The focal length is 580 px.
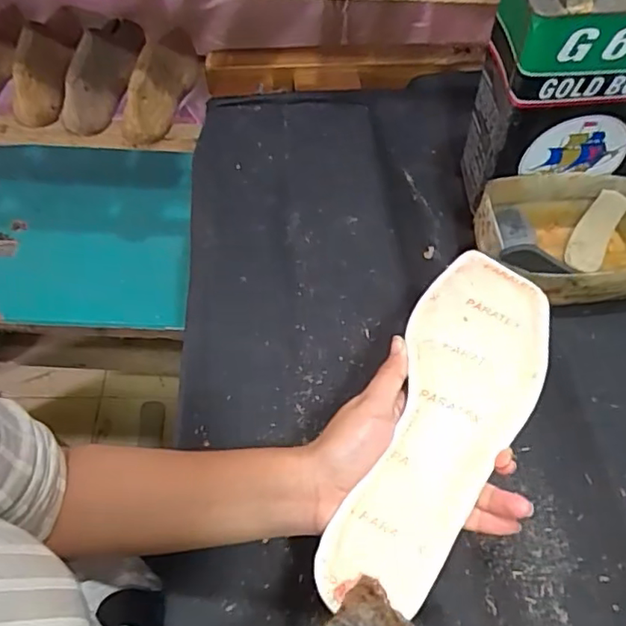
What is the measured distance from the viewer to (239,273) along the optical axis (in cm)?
59.6

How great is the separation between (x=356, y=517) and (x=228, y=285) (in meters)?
0.319

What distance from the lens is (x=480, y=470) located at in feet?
1.100

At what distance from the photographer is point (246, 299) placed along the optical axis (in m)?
0.583

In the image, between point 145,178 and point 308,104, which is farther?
point 145,178

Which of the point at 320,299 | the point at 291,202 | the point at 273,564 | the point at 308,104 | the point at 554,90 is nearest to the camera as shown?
the point at 273,564

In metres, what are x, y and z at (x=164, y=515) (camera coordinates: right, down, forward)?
(-0.093, 0.127, 0.364)

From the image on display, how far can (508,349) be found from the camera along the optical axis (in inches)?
14.79

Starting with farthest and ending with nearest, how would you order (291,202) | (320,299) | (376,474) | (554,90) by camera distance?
(291,202)
(320,299)
(554,90)
(376,474)

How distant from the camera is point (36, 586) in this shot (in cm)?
26.7

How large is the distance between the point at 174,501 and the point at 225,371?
18.8 cm

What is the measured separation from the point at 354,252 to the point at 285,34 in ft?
1.718

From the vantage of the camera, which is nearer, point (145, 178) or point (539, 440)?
point (539, 440)

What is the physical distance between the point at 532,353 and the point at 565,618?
9.24 inches

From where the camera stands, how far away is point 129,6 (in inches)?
33.97

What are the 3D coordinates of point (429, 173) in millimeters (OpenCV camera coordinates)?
(146, -174, 732)

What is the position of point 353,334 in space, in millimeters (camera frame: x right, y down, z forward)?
(39, 21, 561)

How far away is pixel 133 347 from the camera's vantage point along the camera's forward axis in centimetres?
125.1

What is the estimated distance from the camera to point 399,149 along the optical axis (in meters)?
0.735

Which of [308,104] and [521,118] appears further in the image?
[308,104]

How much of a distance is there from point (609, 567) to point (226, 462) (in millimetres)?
324

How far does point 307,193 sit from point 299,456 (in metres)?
0.389

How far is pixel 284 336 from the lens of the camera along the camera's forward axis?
0.558 m
